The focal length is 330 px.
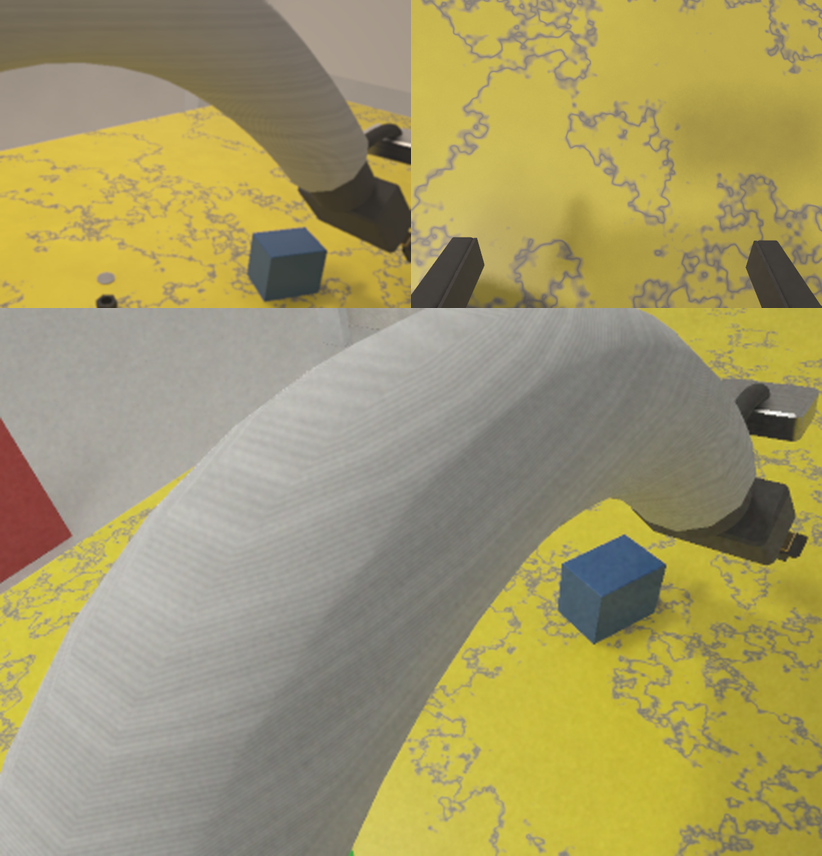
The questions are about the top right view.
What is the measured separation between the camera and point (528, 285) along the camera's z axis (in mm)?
158

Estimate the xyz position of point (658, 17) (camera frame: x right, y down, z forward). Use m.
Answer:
(0.024, -0.079, 0.192)

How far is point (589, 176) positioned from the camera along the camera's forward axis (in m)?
0.170

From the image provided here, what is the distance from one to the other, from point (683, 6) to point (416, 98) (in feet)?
0.506

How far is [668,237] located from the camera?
168mm

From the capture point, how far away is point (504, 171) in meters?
0.167

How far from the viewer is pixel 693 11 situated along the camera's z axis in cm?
19.5

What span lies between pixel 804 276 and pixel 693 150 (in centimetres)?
8.7

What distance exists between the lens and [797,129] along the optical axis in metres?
0.187

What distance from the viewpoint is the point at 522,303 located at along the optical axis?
0.156 m

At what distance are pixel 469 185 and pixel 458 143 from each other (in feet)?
0.073

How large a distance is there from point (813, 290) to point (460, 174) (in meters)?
0.188

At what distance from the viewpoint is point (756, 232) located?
173 millimetres

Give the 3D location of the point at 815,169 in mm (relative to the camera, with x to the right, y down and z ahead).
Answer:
(111, 9, 183)

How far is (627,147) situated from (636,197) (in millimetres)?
26

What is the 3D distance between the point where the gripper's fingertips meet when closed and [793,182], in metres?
0.131

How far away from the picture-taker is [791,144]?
0.184 metres

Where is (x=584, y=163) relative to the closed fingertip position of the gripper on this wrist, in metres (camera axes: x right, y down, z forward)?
(-0.016, -0.023, 0.077)

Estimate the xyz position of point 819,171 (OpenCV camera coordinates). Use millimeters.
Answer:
(113, 10, 183)

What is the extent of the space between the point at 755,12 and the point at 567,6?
0.368ft
